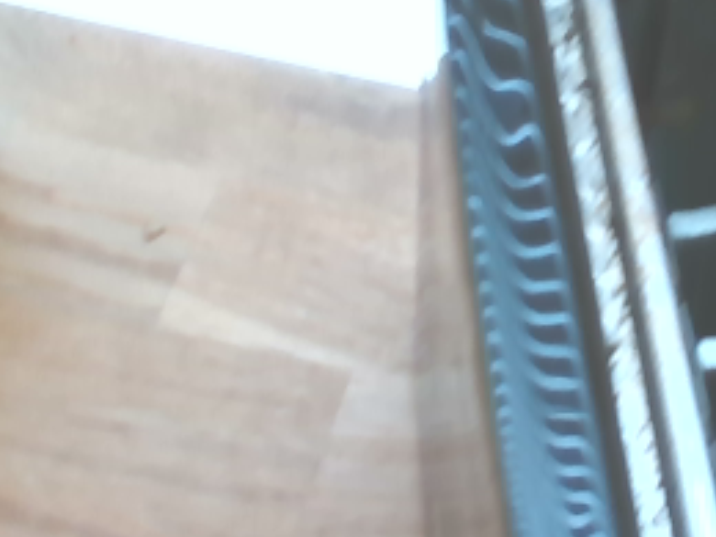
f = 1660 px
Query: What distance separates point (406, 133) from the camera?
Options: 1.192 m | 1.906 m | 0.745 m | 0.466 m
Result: 0.466 m
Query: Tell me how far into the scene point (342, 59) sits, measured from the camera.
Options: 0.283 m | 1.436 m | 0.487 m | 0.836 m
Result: 0.487 m
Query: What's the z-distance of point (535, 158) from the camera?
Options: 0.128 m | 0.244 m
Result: 0.244 m
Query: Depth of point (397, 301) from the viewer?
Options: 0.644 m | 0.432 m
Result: 0.432 m
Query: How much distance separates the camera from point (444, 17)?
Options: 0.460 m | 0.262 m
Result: 0.262 m
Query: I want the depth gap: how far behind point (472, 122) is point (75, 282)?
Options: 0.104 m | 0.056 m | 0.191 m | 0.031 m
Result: 0.191 m
